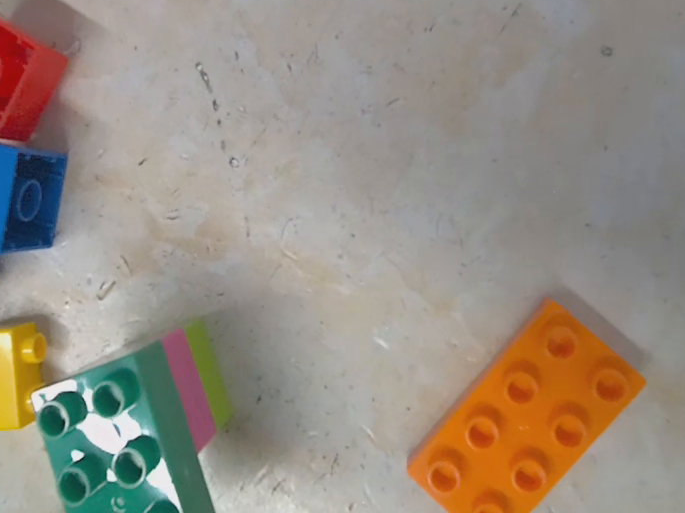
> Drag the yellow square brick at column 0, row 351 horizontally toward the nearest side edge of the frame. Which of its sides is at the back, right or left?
Right.
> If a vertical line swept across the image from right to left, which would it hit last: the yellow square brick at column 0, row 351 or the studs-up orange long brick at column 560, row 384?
The yellow square brick.
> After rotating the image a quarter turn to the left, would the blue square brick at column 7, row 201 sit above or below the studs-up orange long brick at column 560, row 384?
Below.
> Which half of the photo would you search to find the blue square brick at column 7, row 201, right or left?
Left.
